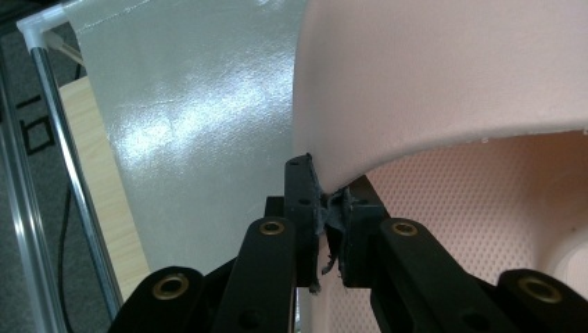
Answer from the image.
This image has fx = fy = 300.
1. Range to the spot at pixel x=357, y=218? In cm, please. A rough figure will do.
Depth: 8 centimetres.
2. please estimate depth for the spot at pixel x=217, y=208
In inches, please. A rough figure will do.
About 10 inches.
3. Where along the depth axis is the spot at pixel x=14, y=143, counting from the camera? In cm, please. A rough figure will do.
103 centimetres, roughly.
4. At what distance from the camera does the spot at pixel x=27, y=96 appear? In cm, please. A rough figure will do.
Estimated at 110 centimetres.
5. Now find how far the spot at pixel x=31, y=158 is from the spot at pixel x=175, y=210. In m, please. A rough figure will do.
The distance is about 1.17 metres.
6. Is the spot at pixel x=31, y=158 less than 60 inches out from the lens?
Yes.
